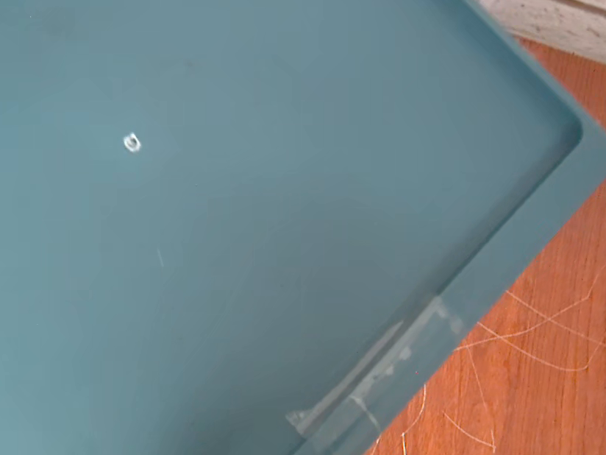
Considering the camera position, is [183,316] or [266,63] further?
[266,63]

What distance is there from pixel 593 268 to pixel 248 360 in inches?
15.27

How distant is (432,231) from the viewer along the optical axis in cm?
14.3

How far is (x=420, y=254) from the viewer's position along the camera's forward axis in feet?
0.46

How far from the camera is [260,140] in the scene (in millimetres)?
141

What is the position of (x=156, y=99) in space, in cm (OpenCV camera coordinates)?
(-4.1, -3.2, 13.8)

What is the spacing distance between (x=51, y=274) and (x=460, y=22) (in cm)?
13.6

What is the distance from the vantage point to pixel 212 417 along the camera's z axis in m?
0.11

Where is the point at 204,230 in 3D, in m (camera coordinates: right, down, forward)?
(-0.027, 0.001, 0.130)

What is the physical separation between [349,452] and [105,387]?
0.200ft

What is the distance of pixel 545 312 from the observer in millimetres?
403

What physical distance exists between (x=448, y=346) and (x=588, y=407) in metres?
0.33

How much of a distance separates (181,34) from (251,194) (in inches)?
1.91

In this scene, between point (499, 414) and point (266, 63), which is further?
point (499, 414)

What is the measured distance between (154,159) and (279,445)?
0.08 meters

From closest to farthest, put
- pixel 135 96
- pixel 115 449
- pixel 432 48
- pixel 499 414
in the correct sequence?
pixel 115 449
pixel 135 96
pixel 432 48
pixel 499 414

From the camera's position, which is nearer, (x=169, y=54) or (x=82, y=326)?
(x=82, y=326)

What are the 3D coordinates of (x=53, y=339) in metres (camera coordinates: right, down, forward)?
(-0.061, 0.025, 0.112)

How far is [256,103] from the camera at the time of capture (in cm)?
14.5

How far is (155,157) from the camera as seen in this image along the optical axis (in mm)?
133

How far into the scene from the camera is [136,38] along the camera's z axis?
0.14 m

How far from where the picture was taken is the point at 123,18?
0.14m

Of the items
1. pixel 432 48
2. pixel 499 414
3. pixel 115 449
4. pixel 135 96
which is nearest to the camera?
pixel 115 449
